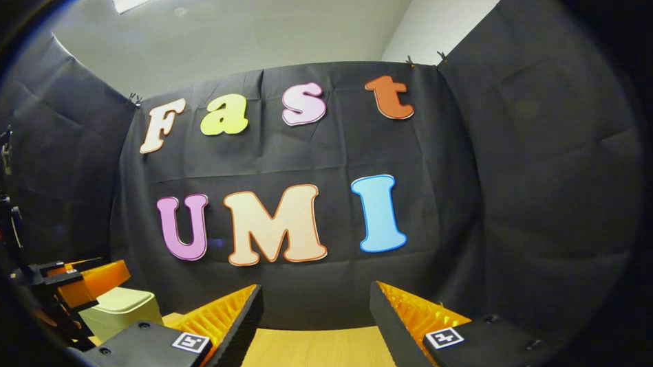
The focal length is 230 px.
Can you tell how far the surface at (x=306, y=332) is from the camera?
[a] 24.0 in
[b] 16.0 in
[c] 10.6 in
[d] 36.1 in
a
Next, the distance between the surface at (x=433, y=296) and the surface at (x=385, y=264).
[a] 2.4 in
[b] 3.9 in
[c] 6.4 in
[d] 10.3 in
d
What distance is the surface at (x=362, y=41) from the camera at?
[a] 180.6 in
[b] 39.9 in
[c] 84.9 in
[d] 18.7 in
c
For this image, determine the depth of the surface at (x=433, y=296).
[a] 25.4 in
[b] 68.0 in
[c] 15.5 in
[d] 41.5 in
a
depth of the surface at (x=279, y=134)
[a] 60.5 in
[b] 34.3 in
b
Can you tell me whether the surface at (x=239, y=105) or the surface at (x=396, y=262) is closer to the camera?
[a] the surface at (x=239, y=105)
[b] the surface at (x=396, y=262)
b
